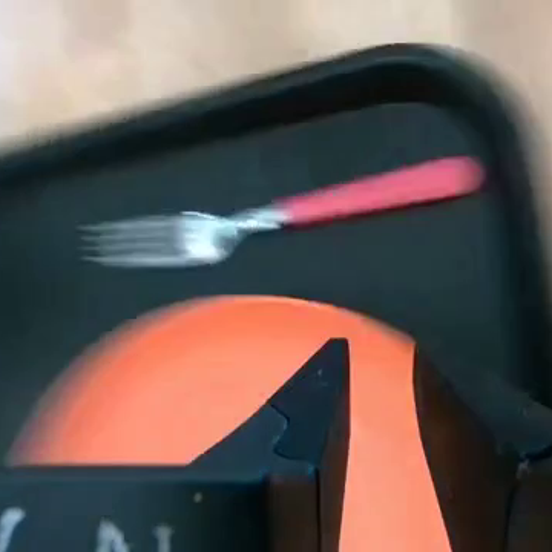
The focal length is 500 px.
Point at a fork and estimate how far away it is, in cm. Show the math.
Position in the image: (187, 238)
Opposite edges: (84, 256), (481, 182)
Size in pixels = sqrt((481 - 84)^2 + (256 - 182)^2) = 404 px
Real size ≈ 22.2 cm
Distance = focal length * real size / size in pixels = 500 * 22.2 / 404 = 27.5 cm
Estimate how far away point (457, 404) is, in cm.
7.5
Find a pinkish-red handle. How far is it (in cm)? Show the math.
Position in the image: (443, 178)
Opposite edges: (281, 208), (482, 171)
Size in pixels = sqrt((482 - 281)^2 + (208 - 171)^2) = 204 px
Real size ≈ 10.2 cm
Distance = focal length * real size / size in pixels = 500 * 10.2 / 204 = 25.0 cm
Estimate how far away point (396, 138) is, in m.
0.251
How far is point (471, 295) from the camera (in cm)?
23.6
